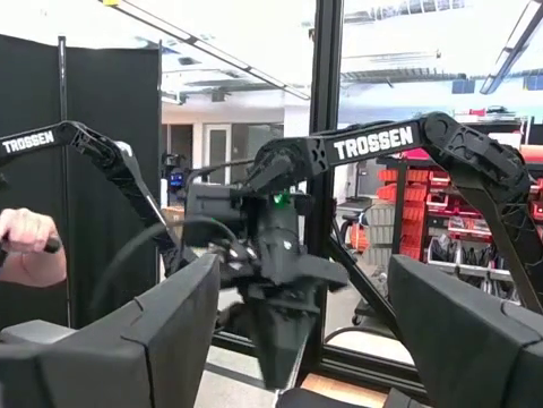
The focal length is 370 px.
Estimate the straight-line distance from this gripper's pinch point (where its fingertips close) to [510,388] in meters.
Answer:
0.059

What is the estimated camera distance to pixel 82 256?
189.7cm

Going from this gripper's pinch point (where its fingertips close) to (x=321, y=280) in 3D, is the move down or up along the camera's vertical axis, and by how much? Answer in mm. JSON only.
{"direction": "down", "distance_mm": 51}

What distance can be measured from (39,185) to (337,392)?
1769 millimetres

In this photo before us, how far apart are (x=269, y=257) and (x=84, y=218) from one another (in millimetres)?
1795

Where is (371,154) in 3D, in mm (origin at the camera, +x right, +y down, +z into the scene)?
(117, -58, 430)

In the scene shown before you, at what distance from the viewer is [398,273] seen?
3.87 inches

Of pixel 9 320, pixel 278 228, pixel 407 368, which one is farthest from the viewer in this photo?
pixel 9 320

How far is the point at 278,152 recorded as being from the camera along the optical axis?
412mm

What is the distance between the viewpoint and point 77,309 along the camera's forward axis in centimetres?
191.8

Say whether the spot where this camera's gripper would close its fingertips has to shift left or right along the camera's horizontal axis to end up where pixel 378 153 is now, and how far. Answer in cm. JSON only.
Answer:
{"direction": "right", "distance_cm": 11.6}

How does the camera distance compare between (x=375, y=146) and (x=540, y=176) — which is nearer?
(x=375, y=146)

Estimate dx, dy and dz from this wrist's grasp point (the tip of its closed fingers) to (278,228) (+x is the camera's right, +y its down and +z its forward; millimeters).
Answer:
(-1, 7, 288)

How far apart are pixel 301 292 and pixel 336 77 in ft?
1.115

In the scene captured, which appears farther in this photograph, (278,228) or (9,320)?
(9,320)

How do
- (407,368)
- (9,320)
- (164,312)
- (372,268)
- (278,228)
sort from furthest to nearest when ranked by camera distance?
(372,268), (9,320), (407,368), (278,228), (164,312)

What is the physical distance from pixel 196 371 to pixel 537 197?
213.1cm

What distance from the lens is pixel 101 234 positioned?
1874mm

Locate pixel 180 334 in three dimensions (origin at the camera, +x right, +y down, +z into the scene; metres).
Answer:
(-0.018, 0.026, 0.072)

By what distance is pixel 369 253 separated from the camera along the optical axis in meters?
2.588

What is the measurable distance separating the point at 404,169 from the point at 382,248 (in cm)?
56.4

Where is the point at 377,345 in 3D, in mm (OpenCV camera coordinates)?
(194, 258, 667)

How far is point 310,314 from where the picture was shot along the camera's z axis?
365 millimetres

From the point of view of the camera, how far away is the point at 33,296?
1815mm

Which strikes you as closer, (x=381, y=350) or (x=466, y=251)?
(x=381, y=350)

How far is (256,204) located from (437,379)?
1.155ft

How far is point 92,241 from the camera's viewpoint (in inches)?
74.20
